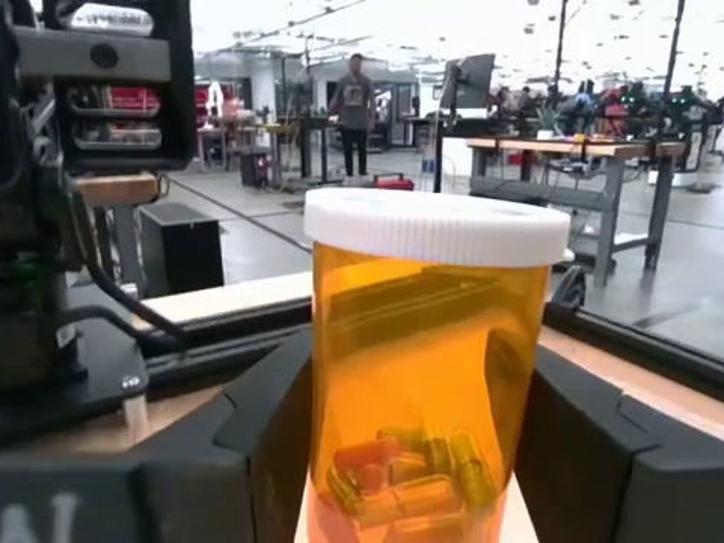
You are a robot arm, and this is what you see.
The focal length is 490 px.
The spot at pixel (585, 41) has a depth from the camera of 413.9 centimetres.
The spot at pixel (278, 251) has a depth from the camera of 330.5 centimetres.
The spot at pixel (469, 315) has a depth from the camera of 7.4 centimetres.
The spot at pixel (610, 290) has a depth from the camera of 276.1 centimetres.
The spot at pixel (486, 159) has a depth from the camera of 357.7 centimetres.
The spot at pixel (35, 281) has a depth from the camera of 26.2 centimetres.
